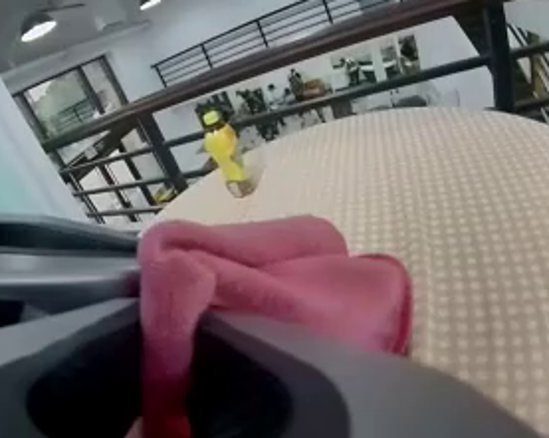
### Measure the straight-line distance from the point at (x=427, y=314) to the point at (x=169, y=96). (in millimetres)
1111 millimetres

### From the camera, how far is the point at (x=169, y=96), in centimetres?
109.1 centimetres

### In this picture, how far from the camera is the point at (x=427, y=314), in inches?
15.0 inches

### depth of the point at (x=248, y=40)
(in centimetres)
590.4 centimetres

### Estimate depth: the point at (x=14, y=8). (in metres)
2.616 metres

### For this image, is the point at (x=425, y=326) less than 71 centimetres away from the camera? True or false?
True

